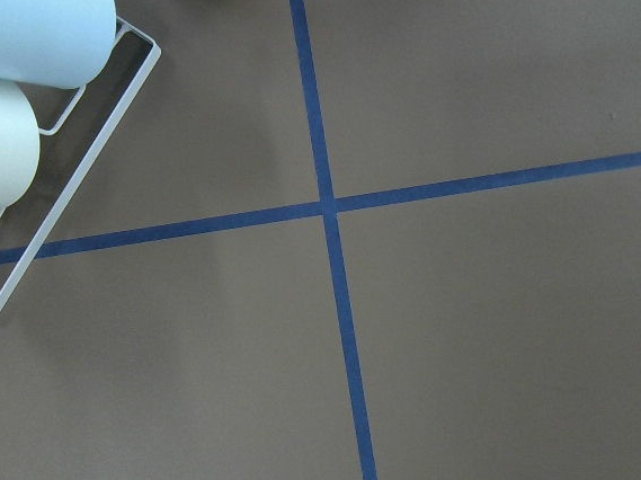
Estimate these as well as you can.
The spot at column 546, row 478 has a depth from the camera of 37cm.
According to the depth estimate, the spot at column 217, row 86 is 36cm from the camera.
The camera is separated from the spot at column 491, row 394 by 37cm.
